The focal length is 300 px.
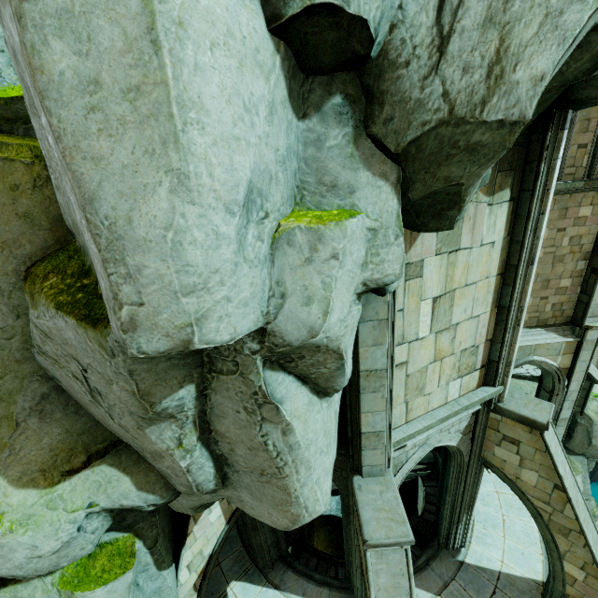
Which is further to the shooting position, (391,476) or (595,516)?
(595,516)

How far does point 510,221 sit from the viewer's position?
19.4 feet

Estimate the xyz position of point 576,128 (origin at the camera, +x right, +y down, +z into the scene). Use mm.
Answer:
(8164, -5008, 8781)

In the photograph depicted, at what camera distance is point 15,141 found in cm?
458

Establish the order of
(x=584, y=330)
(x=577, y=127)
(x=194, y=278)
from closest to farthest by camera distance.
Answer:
(x=194, y=278), (x=577, y=127), (x=584, y=330)

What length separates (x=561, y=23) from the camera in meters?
2.47

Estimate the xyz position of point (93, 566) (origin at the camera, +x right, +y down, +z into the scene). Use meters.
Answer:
(-3.59, 4.69, 5.24)

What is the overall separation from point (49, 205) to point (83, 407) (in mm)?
2927

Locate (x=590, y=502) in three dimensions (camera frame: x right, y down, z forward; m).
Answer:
(12.84, 8.94, 13.15)

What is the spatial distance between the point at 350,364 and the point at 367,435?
2.45 m

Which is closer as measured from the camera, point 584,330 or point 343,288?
point 343,288

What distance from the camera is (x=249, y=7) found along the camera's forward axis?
2.09 m

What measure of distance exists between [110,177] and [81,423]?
411 cm

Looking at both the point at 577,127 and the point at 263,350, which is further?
the point at 577,127

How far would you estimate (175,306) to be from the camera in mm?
2211

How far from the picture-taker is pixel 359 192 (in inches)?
118

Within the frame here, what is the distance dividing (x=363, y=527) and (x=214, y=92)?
263 inches

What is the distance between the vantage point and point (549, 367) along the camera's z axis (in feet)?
38.2

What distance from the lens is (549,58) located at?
255 cm

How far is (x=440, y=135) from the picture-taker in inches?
111

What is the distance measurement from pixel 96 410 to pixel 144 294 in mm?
2940

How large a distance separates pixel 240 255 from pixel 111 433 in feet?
13.1

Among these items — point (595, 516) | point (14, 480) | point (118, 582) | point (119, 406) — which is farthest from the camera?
point (595, 516)
